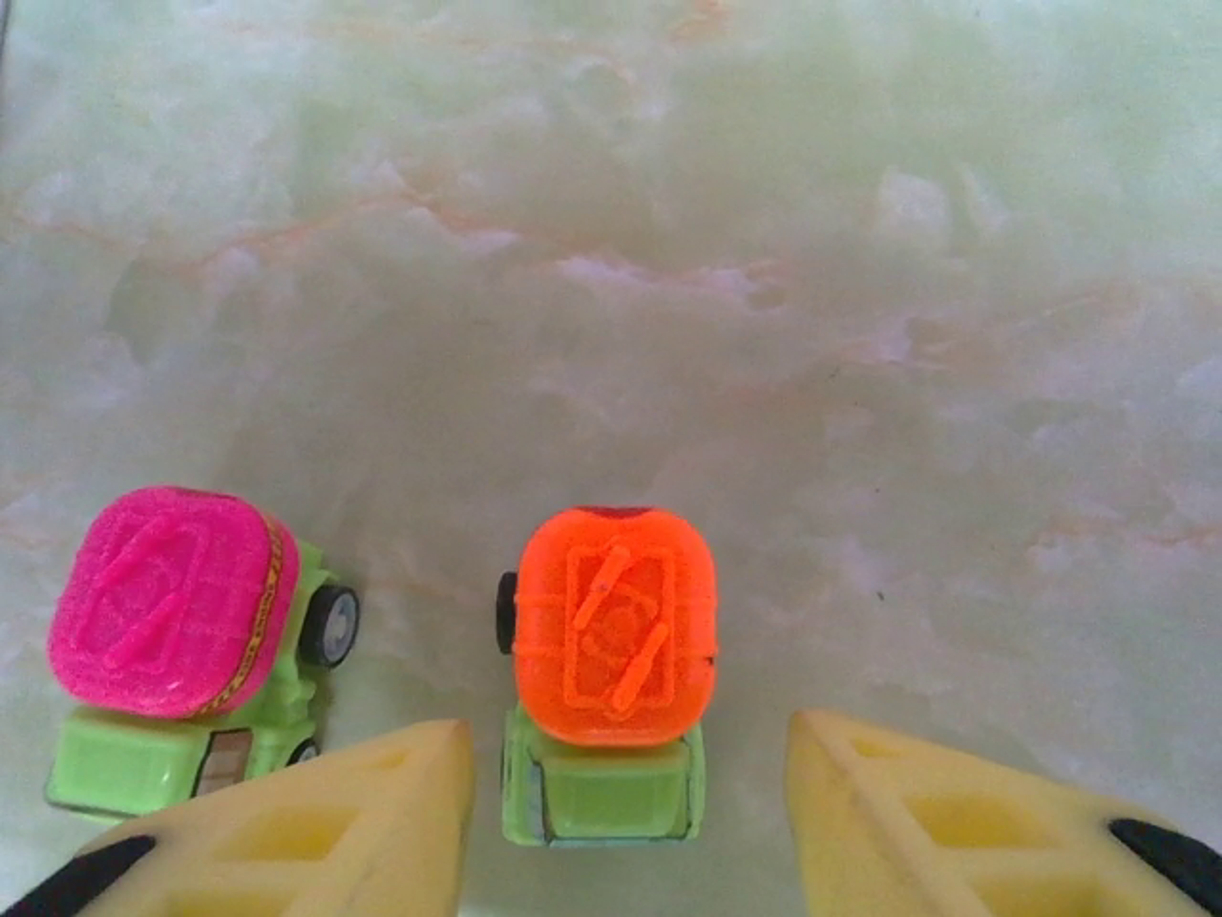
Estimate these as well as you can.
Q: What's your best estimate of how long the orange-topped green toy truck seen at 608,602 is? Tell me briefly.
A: Around 4.2 centimetres, longest side.
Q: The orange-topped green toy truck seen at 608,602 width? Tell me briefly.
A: Approximately 2.4 centimetres.
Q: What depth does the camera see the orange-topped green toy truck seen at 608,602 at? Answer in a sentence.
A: It's 8.9 centimetres away.
